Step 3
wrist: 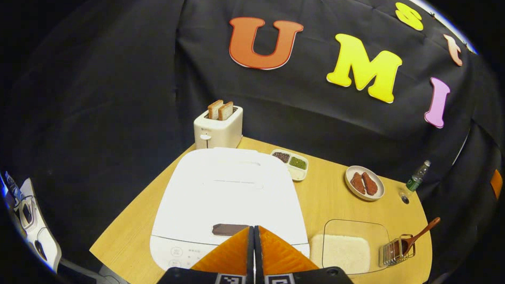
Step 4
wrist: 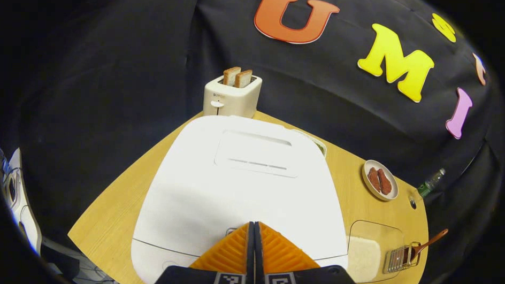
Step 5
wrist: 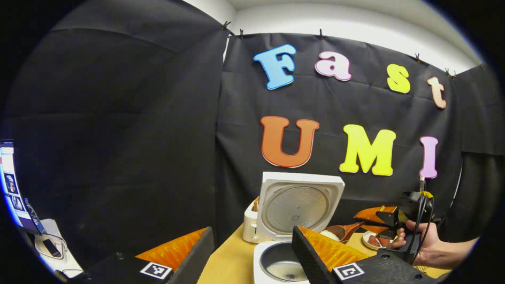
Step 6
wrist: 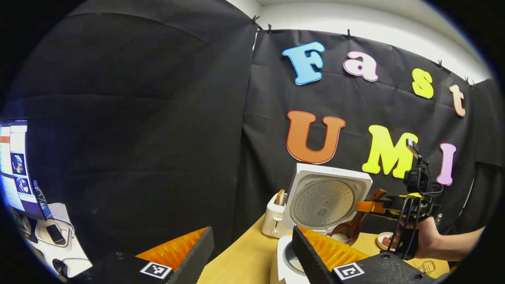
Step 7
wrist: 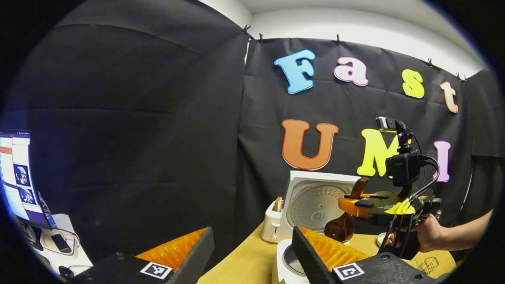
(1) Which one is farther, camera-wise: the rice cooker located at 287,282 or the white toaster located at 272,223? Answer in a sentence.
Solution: My answer is the white toaster.
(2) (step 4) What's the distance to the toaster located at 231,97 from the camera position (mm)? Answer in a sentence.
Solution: The depth is 394 mm.
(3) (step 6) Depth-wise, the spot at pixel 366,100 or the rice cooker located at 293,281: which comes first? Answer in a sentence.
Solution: That's the rice cooker located at 293,281.
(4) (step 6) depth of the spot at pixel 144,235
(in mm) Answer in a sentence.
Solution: The depth is 513 mm.
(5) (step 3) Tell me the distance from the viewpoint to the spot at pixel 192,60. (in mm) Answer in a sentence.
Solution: It's about 681 mm away.
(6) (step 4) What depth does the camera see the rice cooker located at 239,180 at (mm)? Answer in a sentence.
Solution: I'd say 183 mm.
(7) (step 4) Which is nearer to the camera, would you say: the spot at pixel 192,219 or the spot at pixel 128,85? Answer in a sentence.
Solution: Pretty sure it's the spot at pixel 192,219.
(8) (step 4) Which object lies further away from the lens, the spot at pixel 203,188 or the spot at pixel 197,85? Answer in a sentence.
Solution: I think the spot at pixel 197,85.
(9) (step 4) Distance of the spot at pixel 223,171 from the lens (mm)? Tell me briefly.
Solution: 188 mm, roughly.
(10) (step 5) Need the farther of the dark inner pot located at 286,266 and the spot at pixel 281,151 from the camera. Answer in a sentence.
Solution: The spot at pixel 281,151 is more distant.
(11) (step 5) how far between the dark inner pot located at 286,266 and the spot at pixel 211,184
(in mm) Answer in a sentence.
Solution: My estimate is 639 mm.
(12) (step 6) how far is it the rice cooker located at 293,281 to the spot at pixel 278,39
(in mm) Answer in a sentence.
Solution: The distance is about 1309 mm.
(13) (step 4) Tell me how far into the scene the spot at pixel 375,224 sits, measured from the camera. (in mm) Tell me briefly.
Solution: About 334 mm.
